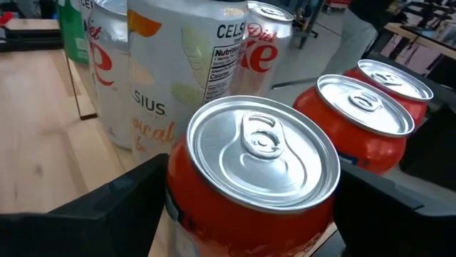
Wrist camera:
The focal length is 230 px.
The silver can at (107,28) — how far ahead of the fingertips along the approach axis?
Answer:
Approximately 5.9cm
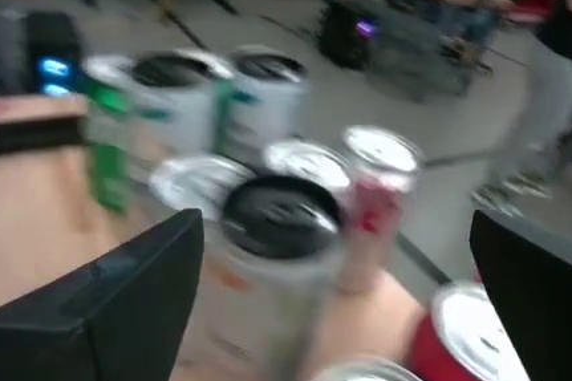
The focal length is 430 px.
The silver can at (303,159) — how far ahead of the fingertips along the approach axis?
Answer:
Approximately 16.2cm
